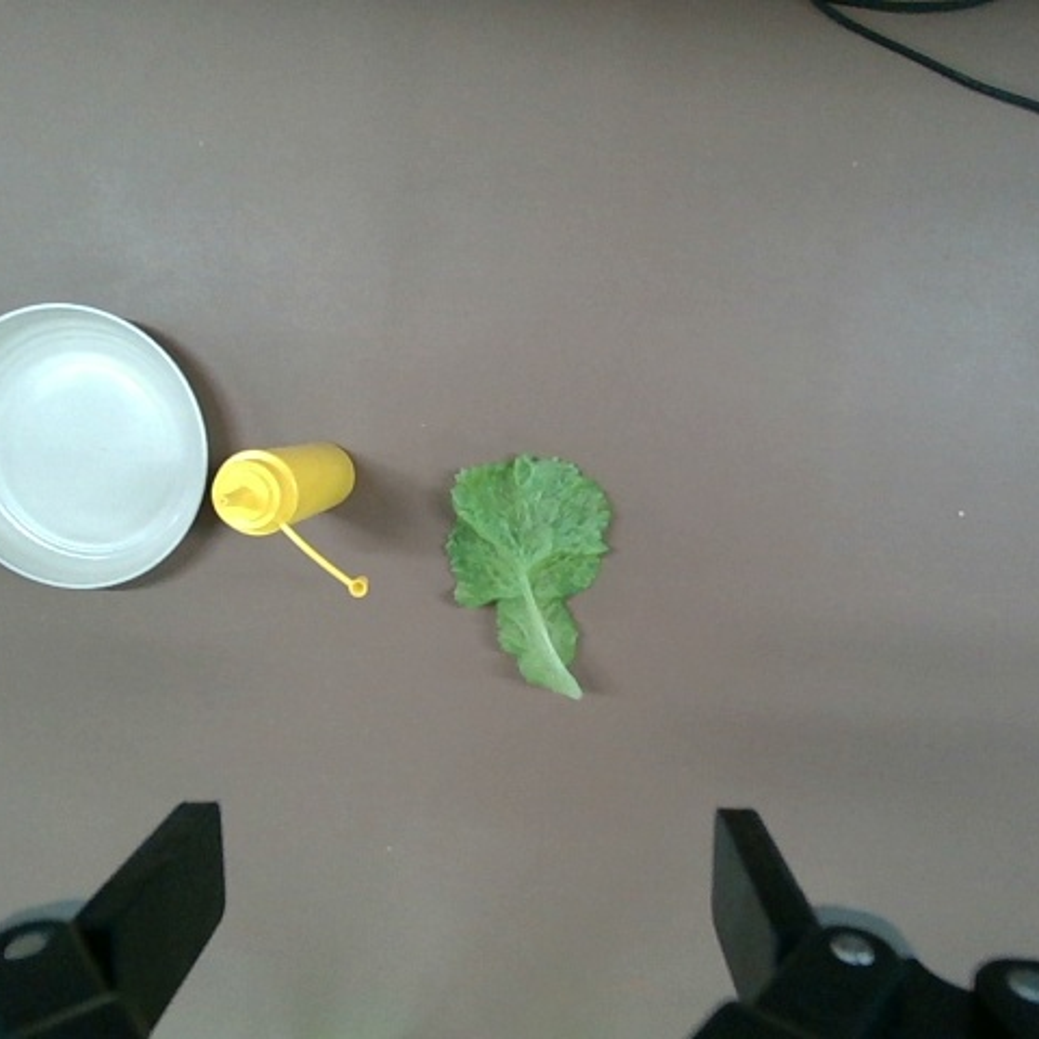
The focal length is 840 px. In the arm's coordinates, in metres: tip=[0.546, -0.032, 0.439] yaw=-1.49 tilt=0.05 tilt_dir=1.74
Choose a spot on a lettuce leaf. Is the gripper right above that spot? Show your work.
Lettuce leaf: pixel (529, 546)
Where the gripper would land: (540, 535)
Error right in the picture ≈ -0.008 m
Error up in the picture ≈ -0.007 m
Picture right, in the arm's axes = (cos(yaw), sin(yaw)) = (cos(-1.49), sin(-1.49)) = (0.081, -0.997)
Picture up, in the arm's axes = (-sin(yaw), cos(yaw)) = (0.997, 0.081)
Move = error right * picture right + error up * picture up = -0.008 * (0.081, -0.997) + (-0.007) * (0.997, 0.081) = (-0.008, 0.007) m
Target = tip + move = (0.546, -0.032) + (-0.008, 0.007) = (0.538, -0.025) m
Distance to move = sqrt((-0.008)^2 + 0.007^2) = 0.011 m
Lined up (within 0.02 m)? 0.011 < 0.02, so yes
